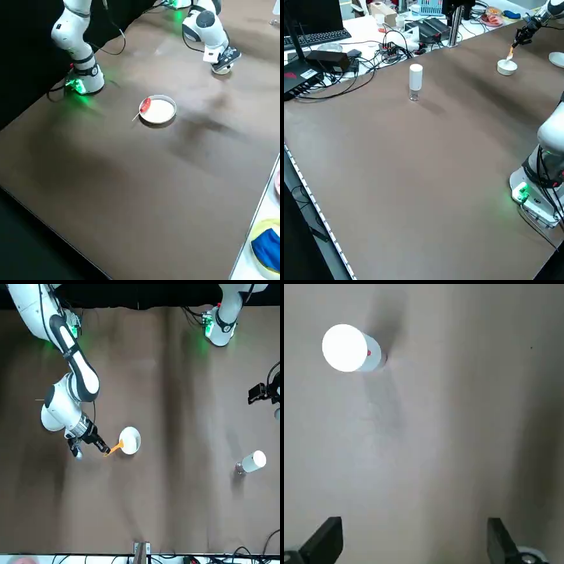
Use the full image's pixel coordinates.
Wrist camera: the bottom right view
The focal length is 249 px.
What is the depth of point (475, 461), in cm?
56.1
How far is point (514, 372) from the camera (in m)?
0.51
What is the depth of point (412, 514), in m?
0.59
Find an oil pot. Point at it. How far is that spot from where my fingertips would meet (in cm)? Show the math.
Where the fingertips would meet: pixel (416, 521), depth ~ 15.6 cm
Oil pot: pixel (346, 348), depth ~ 32.3 cm
Forward = object depth - fingertip depth = 32.3 - 15.6 = 16.7 cm
Right of the fingertips ~ -10.1 cm
Down from the fingertips ~ -17.1 cm
Distance = sqrt(forward**2 + right**2 + down**2) = sqrt(16.7**2 + (-10.1)**2 + (-17.1)**2) = 25.9 cm
